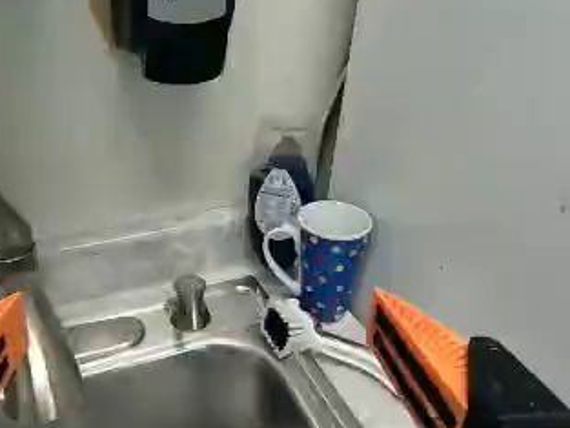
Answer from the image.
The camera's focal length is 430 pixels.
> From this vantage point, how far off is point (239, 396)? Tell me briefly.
Point (239, 396) appears at a camera distance of 56.0 centimeters.
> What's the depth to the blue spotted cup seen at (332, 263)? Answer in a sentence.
The blue spotted cup seen at (332, 263) sits 53.3 centimeters from the camera.
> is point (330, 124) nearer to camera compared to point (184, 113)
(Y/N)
N
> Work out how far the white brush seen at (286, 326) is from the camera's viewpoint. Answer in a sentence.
The camera is separated from the white brush seen at (286, 326) by 51.8 centimeters.
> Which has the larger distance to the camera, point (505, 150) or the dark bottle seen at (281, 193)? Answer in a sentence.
Comparing point (505, 150) with the dark bottle seen at (281, 193), the object at greater depth is the dark bottle seen at (281, 193).
